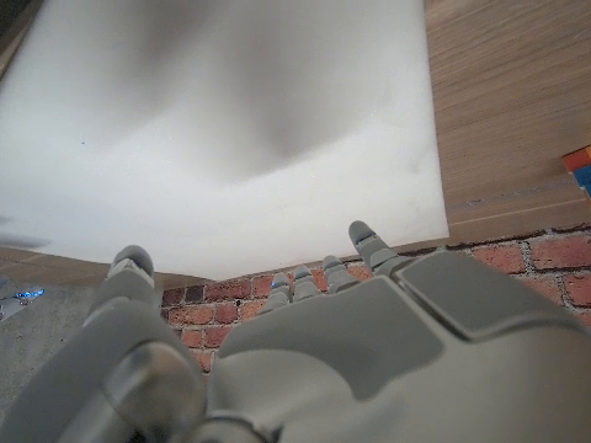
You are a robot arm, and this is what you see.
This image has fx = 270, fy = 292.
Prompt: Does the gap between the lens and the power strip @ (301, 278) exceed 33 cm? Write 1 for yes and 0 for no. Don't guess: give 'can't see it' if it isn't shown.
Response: can't see it

